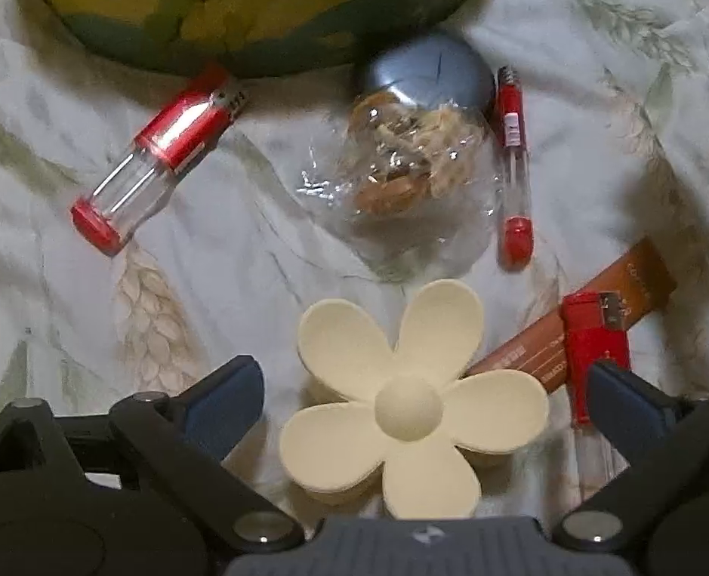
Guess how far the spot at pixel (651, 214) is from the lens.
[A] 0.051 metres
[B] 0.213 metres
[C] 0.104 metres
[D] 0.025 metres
[B]
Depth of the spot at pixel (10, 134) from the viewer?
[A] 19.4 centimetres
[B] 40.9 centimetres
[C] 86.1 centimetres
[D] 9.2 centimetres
[A]
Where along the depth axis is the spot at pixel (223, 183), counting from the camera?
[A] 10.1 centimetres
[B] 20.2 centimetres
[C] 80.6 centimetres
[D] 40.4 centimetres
[B]
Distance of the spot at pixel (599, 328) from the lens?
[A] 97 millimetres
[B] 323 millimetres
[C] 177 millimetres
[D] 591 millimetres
[C]
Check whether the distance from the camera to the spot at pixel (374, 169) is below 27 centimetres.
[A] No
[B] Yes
[B]
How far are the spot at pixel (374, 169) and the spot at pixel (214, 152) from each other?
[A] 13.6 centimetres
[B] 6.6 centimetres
[B]
